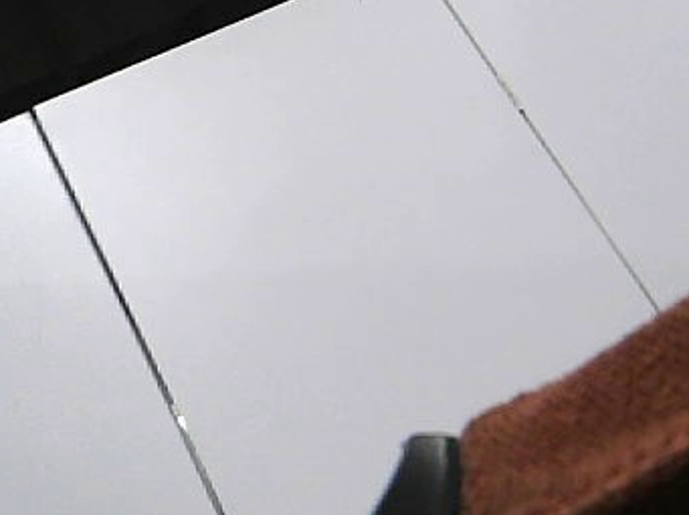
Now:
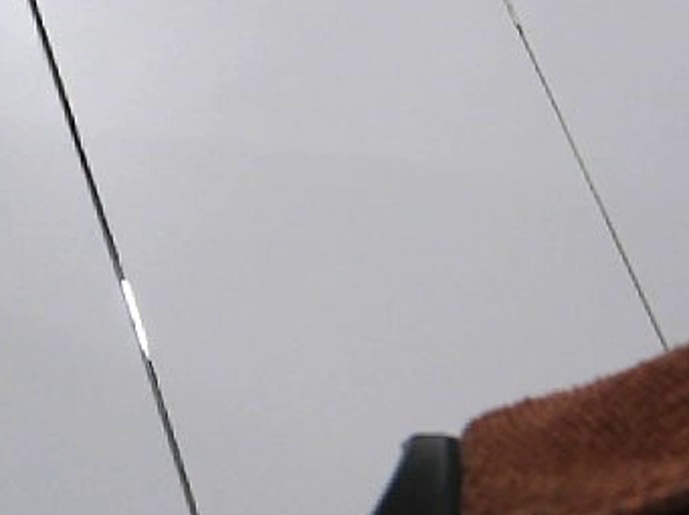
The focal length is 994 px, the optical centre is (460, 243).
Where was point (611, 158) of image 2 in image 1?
[631, 219]
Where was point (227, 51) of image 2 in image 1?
[245, 180]
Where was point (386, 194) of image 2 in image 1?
[418, 291]
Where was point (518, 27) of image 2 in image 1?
[520, 111]
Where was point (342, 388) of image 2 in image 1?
hidden
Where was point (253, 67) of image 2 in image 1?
[272, 191]
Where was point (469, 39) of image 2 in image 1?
[474, 128]
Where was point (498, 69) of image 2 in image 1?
[506, 152]
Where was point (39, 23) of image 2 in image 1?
[66, 185]
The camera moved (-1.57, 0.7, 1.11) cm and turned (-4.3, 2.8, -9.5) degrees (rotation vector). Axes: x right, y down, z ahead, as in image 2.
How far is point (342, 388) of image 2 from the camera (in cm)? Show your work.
Match in image 1: hidden, so can't triangulate
Estimated depth ≈ 69.3 cm
